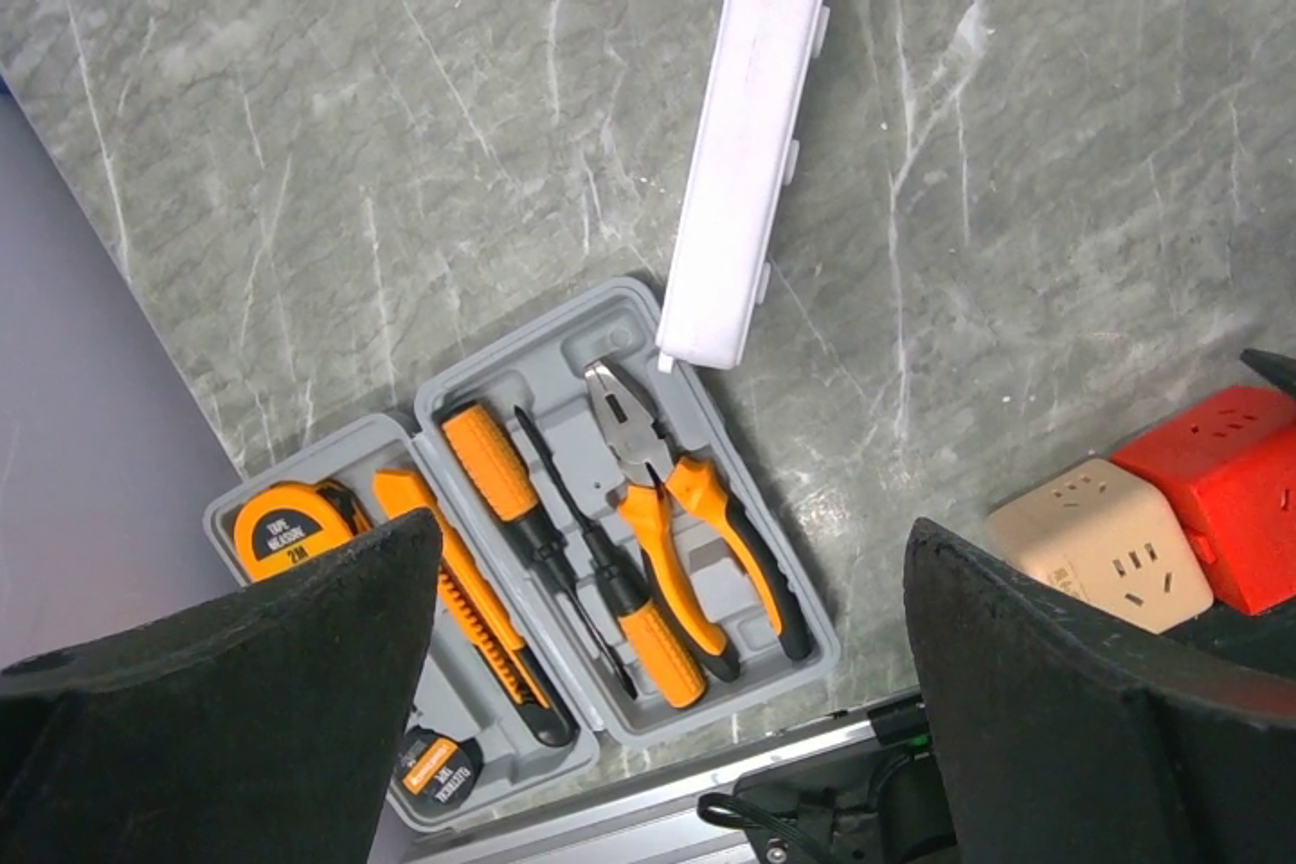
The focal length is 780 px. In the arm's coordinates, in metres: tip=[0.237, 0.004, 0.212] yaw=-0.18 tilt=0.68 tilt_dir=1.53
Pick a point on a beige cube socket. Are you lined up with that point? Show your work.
Beige cube socket: at (1089, 531)
Going straight down, the gripper lands at: (744, 381)
Offset right in the picture ≈ 0.133 m
Offset up in the picture ≈ -0.046 m
Picture right, in the arm's axes = (cos(yaw), sin(yaw)) = (cos(-0.18), sin(-0.18)) = (0.984, -0.179)
Picture up, in the arm's axes = (-sin(yaw), cos(yaw)) = (0.179, 0.984)
Move = offset right * picture right + offset up * picture up = 0.133 * (0.984, -0.179) + (-0.046) * (0.179, 0.984) = (0.123, -0.069) m
Goal = tip + move = (0.237, 0.004) + (0.123, -0.069) = (0.360, -0.065) m
Length of the move = sqrt(0.123^2 + (-0.069)^2) = 0.141 m
Lined up (within 0.02 m)? 0.141 >= 0.02, so no
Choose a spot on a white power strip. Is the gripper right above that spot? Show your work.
White power strip: at (771, 62)
Going straight down, the gripper lands at: (744, 381)
Offset right in the picture ≈ 0.012 m
Offset up in the picture ≈ 0.113 m
Picture right, in the arm's axes = (cos(yaw), sin(yaw)) = (cos(-0.18), sin(-0.18)) = (0.984, -0.179)
Picture up, in the arm's axes = (-sin(yaw), cos(yaw)) = (0.179, 0.984)
Move = offset right * picture right + offset up * picture up = 0.012 * (0.984, -0.179) + 0.113 * (0.179, 0.984) = (0.032, 0.109) m
Goal = tip + move = (0.237, 0.004) + (0.032, 0.109) = (0.269, 0.113) m
Length of the move = sqrt(0.032^2 + 0.109^2) = 0.114 m
Lined up (within 0.02 m)? 0.114 >= 0.02, so no
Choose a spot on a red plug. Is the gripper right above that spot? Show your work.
Red plug: at (1248, 472)
Going straight down, the gripper lands at: (744, 381)
Offset right in the picture ≈ 0.181 m
Offset up in the picture ≈ -0.019 m
Picture right, in the arm's axes = (cos(yaw), sin(yaw)) = (cos(-0.18), sin(-0.18)) = (0.984, -0.179)
Picture up, in the arm's axes = (-sin(yaw), cos(yaw)) = (0.179, 0.984)
Move = offset right * picture right + offset up * picture up = 0.181 * (0.984, -0.179) + (-0.019) * (0.179, 0.984) = (0.175, -0.051) m
Goal = tip + move = (0.237, 0.004) + (0.175, -0.051) = (0.412, -0.047) m
Length of the move = sqrt(0.175^2 + (-0.051)^2) = 0.182 m
Lined up (within 0.02 m)? 0.182 >= 0.02, so no
